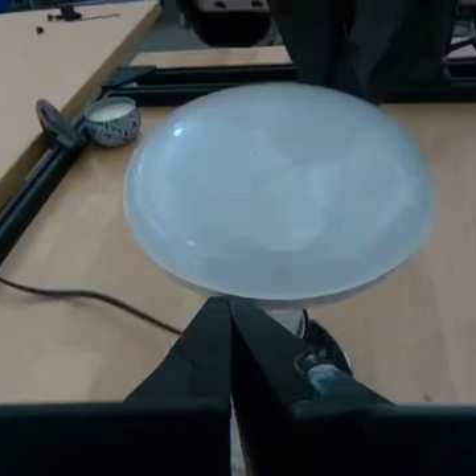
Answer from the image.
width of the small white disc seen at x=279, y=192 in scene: 9.8cm
